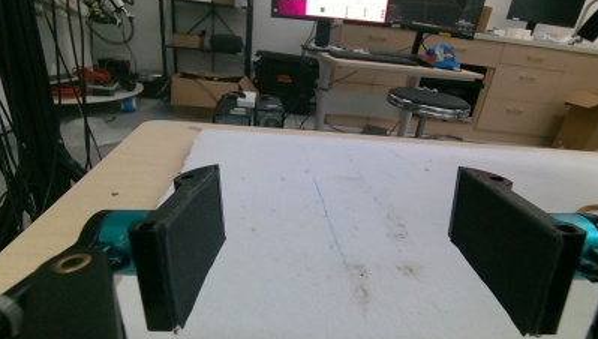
Q: What's the range from the camera to the spot at pixel (355, 111)?
A: About 8.8 feet.
Q: Pick the farther one: the spot at pixel (562, 131) or the spot at pixel (215, 278).
A: The spot at pixel (562, 131) is deeper.
Q: Nearer to camera: the spot at pixel (267, 101), or the spot at pixel (263, 75)?
A: The spot at pixel (267, 101) is closest.
Q: What distance is the spot at pixel (483, 45) from the camera at?
A: Close to 8.2 feet.
Q: Tell me the distance from the viewpoint to the spot at pixel (89, 114).
A: Roughly 7.7 feet from the viewpoint.
